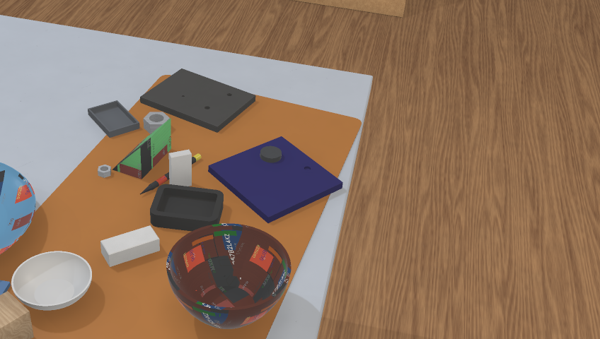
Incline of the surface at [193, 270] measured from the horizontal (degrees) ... 59
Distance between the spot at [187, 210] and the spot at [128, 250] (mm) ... 106
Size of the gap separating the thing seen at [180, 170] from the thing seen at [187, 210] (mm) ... 12
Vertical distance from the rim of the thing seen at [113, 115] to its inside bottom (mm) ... 8
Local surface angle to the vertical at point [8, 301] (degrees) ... 90
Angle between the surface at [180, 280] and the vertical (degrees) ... 28
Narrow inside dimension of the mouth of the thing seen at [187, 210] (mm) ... 47
